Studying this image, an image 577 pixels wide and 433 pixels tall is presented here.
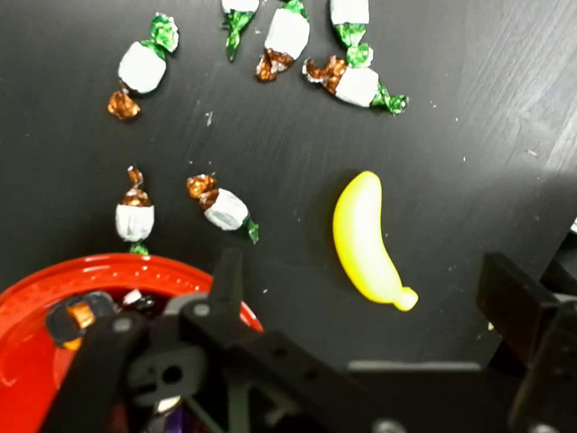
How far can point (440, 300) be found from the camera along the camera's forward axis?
32.0cm

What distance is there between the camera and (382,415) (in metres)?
0.073

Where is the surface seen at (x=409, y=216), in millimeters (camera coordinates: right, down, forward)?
(81, 0, 298)

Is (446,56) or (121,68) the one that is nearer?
(121,68)

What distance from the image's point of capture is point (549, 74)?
0.284 metres

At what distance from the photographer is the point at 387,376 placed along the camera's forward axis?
0.094m

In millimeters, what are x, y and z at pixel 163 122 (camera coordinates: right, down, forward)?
(-74, -55, 257)

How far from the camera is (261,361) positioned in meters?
0.088

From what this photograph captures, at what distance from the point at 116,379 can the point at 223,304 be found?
37 millimetres

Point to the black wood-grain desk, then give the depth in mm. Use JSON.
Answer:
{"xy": [446, 162], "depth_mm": 290}

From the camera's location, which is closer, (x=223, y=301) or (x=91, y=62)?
(x=223, y=301)

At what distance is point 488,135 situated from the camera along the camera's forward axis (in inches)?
11.40

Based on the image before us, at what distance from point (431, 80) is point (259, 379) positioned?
0.240m

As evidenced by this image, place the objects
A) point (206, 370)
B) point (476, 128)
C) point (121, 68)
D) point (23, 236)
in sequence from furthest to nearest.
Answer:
1. point (476, 128)
2. point (23, 236)
3. point (121, 68)
4. point (206, 370)

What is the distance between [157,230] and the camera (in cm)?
27.4

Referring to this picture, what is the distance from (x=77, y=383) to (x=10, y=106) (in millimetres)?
214

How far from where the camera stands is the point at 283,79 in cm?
26.1

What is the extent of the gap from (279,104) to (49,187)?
0.474 feet
